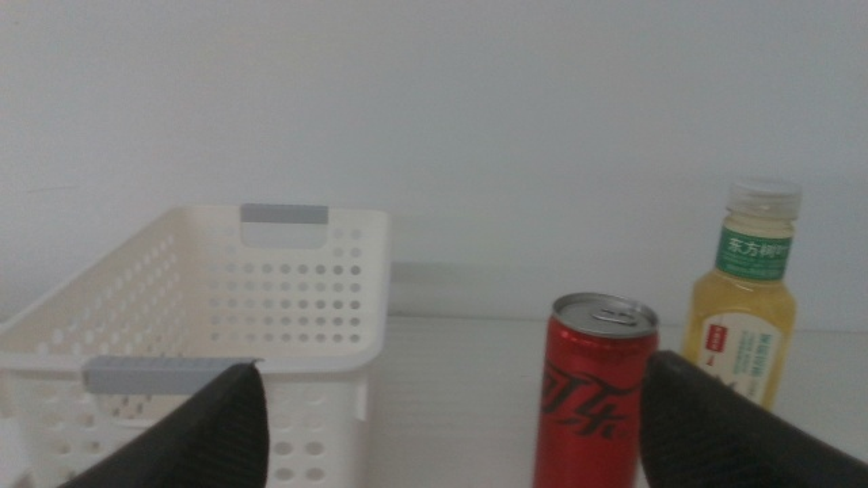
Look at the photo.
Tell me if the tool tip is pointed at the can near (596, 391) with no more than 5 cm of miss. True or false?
false
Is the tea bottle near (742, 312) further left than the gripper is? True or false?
false
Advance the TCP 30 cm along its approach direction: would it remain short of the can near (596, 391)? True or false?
false
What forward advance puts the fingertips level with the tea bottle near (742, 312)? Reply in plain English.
For the fingertips to be even with the tea bottle near (742, 312), the arm must advance 23.2 cm.
